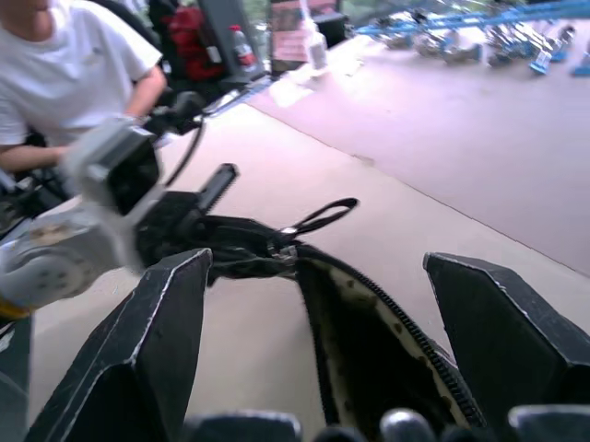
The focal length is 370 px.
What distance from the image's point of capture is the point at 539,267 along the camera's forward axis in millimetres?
252

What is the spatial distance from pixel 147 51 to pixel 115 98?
0.159m

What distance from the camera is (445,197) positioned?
32.9 cm

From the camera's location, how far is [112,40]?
94.6 centimetres

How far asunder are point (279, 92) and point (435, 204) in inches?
17.16

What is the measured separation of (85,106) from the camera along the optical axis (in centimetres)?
96.3

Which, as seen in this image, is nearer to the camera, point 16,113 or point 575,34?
point 575,34

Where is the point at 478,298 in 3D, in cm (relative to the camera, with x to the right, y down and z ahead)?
(4.0, 1.7, 7.8)

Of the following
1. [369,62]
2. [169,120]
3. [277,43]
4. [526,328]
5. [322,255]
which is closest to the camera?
[526,328]

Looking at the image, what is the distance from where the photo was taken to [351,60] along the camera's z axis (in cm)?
65.2

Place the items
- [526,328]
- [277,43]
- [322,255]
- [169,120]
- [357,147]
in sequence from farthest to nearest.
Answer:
[277,43] > [357,147] > [169,120] > [322,255] > [526,328]

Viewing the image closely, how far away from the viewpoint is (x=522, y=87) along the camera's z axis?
1.340 ft

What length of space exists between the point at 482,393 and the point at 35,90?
114.1cm

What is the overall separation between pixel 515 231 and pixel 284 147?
1.043 ft

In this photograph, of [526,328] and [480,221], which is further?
[480,221]

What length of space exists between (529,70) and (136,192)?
0.458m

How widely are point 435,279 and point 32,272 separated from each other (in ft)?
0.918

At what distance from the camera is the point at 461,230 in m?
0.298

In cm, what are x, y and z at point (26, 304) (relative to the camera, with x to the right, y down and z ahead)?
(-20.2, 6.4, 27.6)

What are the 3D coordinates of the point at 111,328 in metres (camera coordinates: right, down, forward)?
(-0.031, 0.019, 0.063)

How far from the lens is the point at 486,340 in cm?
7.5

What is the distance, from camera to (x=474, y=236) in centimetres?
29.0
